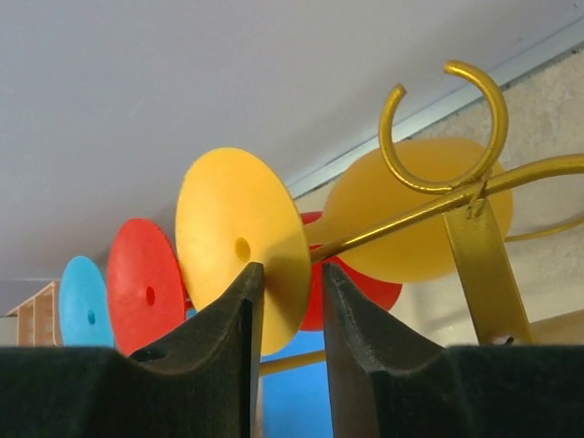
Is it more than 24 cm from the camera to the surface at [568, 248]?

yes

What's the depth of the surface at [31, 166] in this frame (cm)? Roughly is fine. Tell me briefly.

The depth is 45 cm.

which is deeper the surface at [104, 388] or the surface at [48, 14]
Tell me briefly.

The surface at [48, 14] is deeper.

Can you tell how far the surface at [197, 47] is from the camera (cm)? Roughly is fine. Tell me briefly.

Maybe 33 cm.

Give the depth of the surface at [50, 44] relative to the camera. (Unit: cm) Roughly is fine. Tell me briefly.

About 30 cm from the camera.

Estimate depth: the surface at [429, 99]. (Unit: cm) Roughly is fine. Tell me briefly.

I'd say 48 cm.

